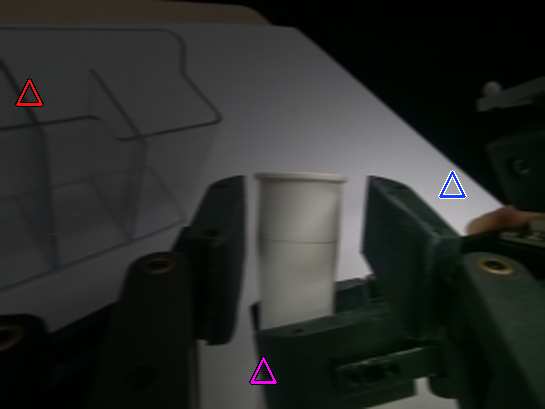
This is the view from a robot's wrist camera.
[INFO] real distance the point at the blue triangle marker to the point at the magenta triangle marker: 38.5 cm
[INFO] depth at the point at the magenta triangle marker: 9.6 cm
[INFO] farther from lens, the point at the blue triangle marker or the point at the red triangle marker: The point at the blue triangle marker
